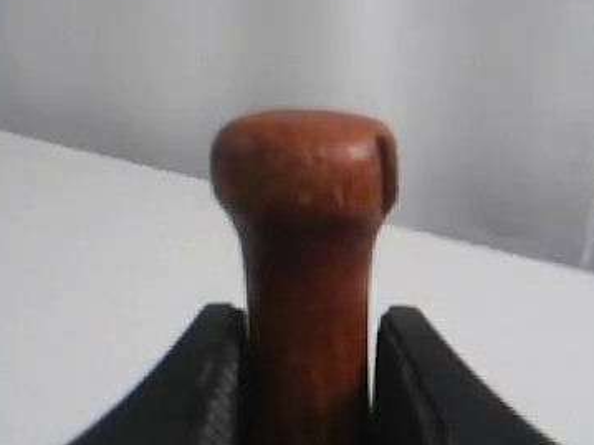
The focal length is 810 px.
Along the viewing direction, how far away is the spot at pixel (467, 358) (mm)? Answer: Roughly 460 mm.
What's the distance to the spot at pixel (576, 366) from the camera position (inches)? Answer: Close to 17.7 in.
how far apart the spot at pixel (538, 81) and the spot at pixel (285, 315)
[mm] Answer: Roughly 553 mm.
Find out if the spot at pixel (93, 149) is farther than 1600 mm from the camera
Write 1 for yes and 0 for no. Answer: 0
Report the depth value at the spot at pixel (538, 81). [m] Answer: About 0.616 m.
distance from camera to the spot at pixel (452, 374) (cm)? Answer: About 9.6 cm.
